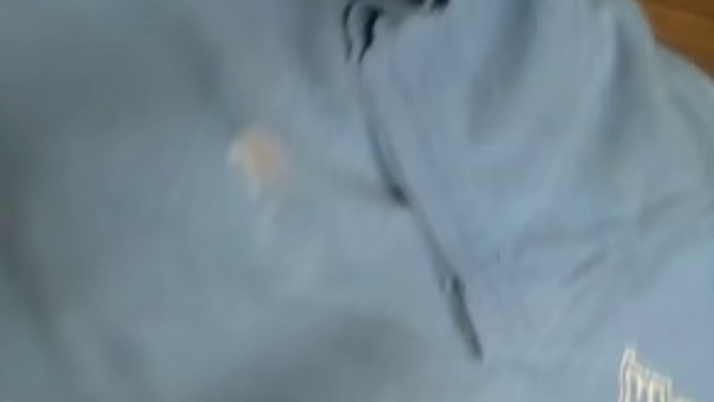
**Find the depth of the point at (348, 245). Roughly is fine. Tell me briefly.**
About 0.20 m from the camera.

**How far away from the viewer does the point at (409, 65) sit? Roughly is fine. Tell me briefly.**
The point at (409, 65) sits about 0.20 m away.

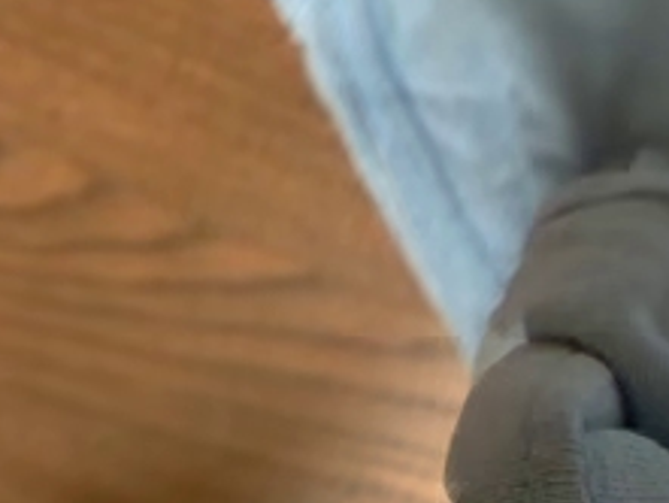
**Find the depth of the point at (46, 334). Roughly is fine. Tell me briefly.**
About 0.31 m from the camera.

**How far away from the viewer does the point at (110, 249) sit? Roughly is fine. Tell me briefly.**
The point at (110, 249) sits about 0.28 m away.

